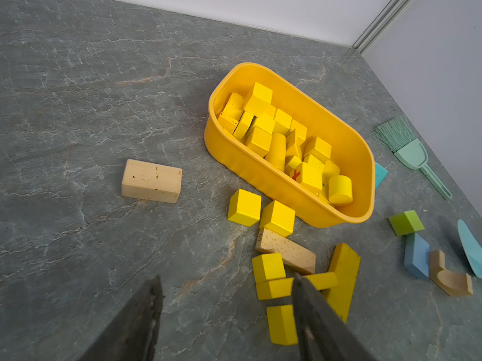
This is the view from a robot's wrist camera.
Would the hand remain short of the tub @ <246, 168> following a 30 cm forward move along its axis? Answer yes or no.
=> no
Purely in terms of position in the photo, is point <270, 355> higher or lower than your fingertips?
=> lower
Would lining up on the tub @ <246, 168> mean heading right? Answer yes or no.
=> yes
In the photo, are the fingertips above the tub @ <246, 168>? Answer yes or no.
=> no
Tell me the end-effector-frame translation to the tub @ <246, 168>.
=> right 3.1 cm, down 4.9 cm, forward 19.3 cm
